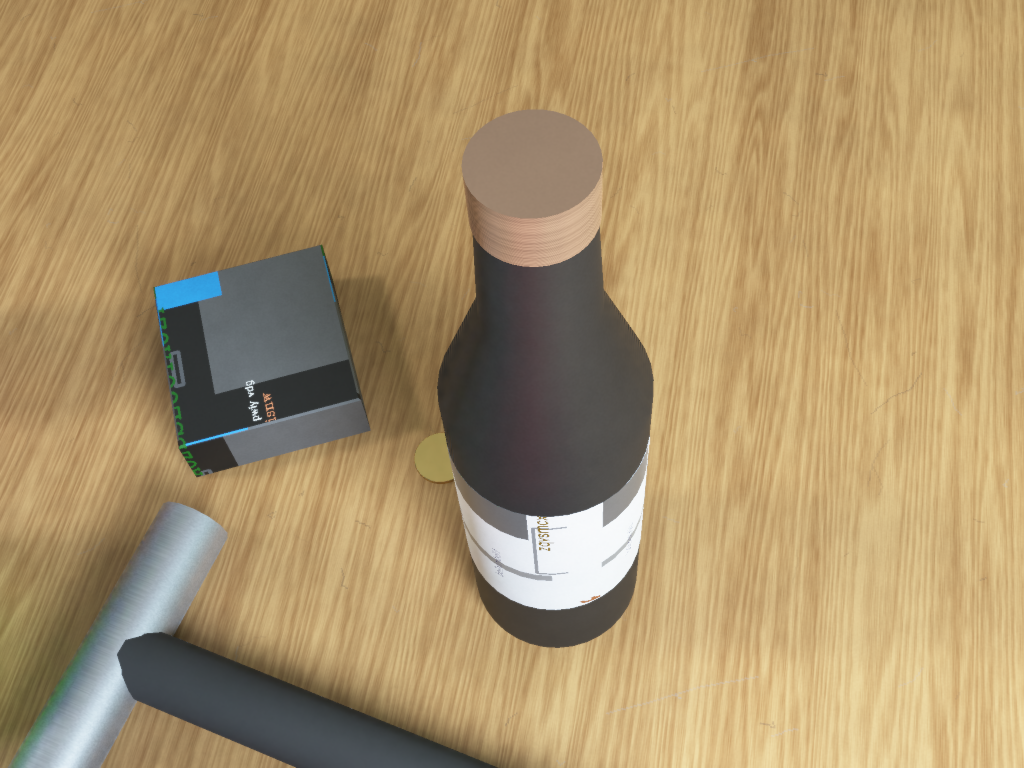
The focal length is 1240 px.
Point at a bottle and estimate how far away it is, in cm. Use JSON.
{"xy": [545, 389], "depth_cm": 30.8}
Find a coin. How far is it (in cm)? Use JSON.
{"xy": [434, 460], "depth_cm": 48.6}
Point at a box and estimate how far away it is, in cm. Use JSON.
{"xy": [258, 361], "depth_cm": 48.4}
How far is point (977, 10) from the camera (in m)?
0.595
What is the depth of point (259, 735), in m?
0.415
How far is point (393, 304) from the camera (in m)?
0.526
